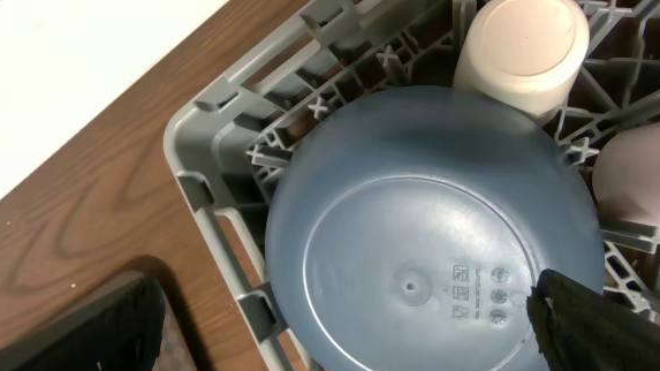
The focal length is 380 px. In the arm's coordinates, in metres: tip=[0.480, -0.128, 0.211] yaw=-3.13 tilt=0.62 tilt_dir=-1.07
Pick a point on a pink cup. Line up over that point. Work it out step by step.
Pink cup: pixel (652, 174)
Spot straight below the gripper: (402, 259)
Offset right in the image ≈ 0.118 m
Offset up in the image ≈ 0.043 m
Image right, in the arm's axes = (cos(yaw), sin(yaw)) = (cos(-3.13), sin(-3.13)) = (-1.000, -0.012)
Image up, in the arm's axes = (-sin(yaw), cos(yaw)) = (0.012, -1.000)
Move = offset right * image right + offset up * image up = 0.118 * (-1.000, -0.012) + 0.043 * (0.012, -1.000) = (-0.117, -0.044) m
Target = tip + move = (0.480, -0.128) + (-0.117, -0.044) = (0.363, -0.172) m
Distance to move = sqrt((-0.117)^2 + (-0.044)^2) = 0.125 m
Already lined up (within 0.02 m)? 0.125 >= 0.02, so no
